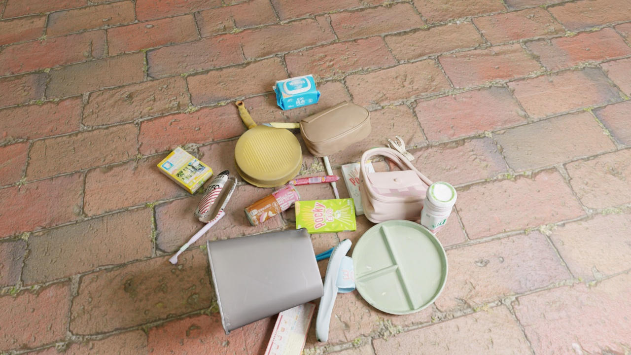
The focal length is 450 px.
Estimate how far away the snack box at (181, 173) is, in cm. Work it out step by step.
Endpoints: (167, 156), (204, 183)
Physical size ~ 13.3 cm
Size in the image = sqrt((204 - 167)**2 + (183 - 156)**2) = 46 px
Distance from the camera = focal length * physical size / size in the image = 450 * 13.3 / 46 = 130.1 cm
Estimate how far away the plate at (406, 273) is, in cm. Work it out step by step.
Endpoints: (353, 264), (448, 264)
Physical size ~ 22.8 cm
Size in the image = 448 - 353 = 95 px
Distance from the camera = focal length * physical size / size in the image = 450 * 22.8 / 95 = 108.0 cm
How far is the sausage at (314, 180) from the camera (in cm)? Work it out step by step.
Endpoints: (288, 182), (339, 177)
Physical size ~ 14.1 cm
Size in the image = sqrt((339 - 288)**2 + (182 - 177)**2) = 51 px
Distance from the camera = focal length * physical size / size in the image = 450 * 14.1 / 51 = 124.4 cm
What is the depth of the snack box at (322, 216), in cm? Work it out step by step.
Endpoints: (295, 218), (355, 215)
Physical size ~ 15.8 cm
Size in the image = sqrt((355 - 295)**2 + (218 - 215)**2) = 60 px
Distance from the camera = focal length * physical size / size in the image = 450 * 15.8 / 60 = 118.5 cm
